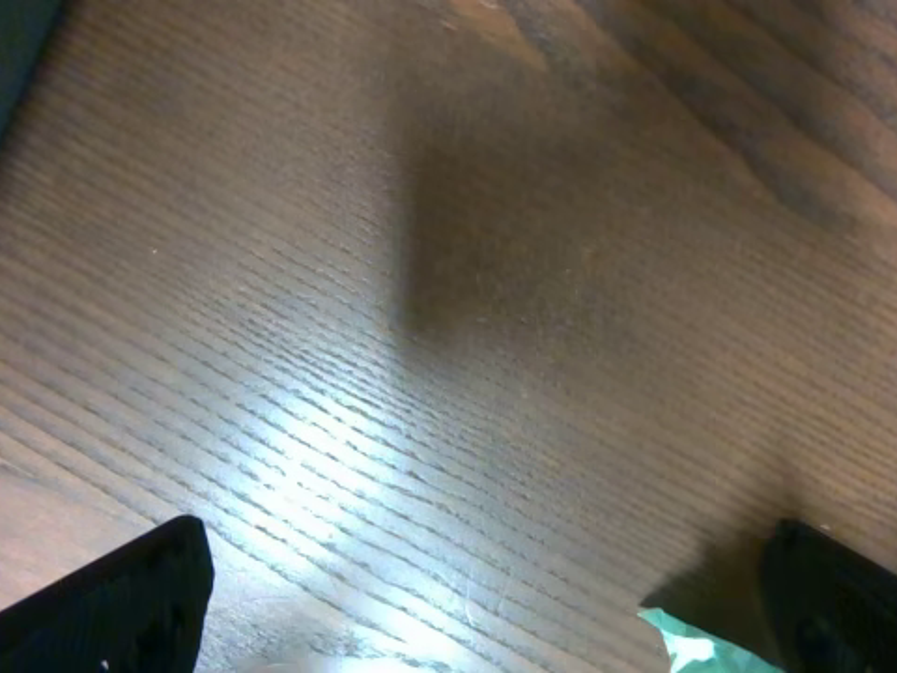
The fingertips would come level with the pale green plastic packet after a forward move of 2.5 inches.
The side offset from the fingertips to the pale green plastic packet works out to 2.7 inches to the right.
